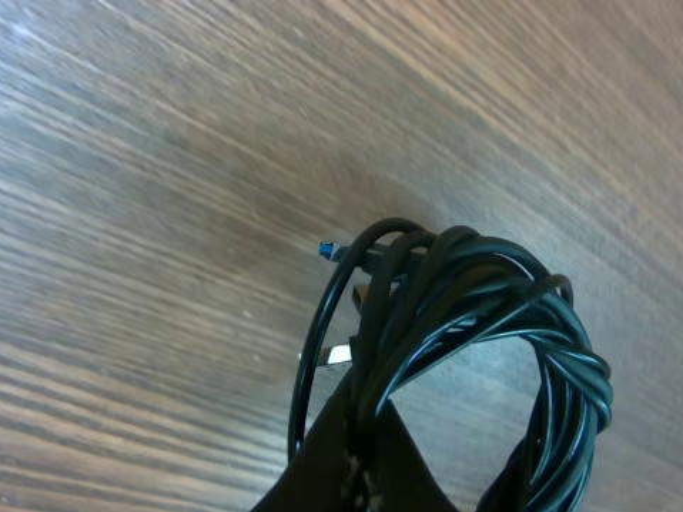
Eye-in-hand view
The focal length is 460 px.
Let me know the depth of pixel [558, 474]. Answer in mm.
Around 122 mm.
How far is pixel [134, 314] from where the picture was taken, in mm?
Depth: 132 mm.
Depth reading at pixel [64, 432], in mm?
About 134 mm from the camera.
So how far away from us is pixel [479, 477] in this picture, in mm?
Estimated at 191 mm.
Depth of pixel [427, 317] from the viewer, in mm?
Close to 98 mm.
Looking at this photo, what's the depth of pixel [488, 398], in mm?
Roughly 182 mm from the viewpoint.
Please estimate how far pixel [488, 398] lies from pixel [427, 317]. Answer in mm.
Somewhere around 103 mm.
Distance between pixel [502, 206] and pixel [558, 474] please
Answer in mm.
I'd say 87 mm.
